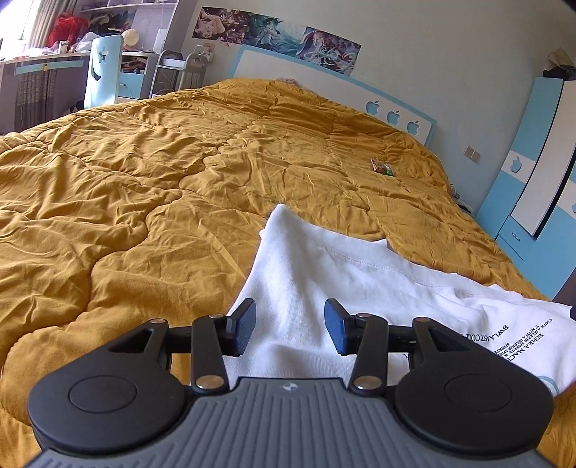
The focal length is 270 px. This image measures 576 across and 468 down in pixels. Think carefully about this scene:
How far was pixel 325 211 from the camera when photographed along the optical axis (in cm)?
47.4

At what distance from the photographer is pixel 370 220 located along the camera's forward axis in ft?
1.661

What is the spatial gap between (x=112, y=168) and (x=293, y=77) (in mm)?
1688

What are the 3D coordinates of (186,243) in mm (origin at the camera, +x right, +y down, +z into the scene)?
(-105, 3, 260)

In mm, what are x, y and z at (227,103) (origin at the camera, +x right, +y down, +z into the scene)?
(-311, -687, 1194)

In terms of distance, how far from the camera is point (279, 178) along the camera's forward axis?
51.3cm

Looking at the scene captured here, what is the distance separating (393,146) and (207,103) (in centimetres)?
109.2

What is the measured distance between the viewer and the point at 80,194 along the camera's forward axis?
0.259 metres

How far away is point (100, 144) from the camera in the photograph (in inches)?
15.09

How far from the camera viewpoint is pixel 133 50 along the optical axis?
124.6 cm

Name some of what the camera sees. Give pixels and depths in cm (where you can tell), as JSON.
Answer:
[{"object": "desk", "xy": [43, 65]}, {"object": "white T-shirt", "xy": [360, 284]}, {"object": "posters", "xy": [277, 40], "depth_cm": 153.8}, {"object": "wardrobe", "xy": [533, 202]}, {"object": "light blue chair", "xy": [103, 68], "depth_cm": 76.9}, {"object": "headboard", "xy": [360, 97], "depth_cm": 168.0}]

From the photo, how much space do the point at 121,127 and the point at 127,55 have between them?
4.461 ft

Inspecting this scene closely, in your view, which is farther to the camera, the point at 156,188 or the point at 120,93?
the point at 120,93

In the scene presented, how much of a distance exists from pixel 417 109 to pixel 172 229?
206.1 cm

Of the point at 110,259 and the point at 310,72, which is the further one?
the point at 310,72

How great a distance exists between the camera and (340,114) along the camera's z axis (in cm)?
144.8

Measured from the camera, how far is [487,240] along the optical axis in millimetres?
864

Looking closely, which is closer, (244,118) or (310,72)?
(244,118)
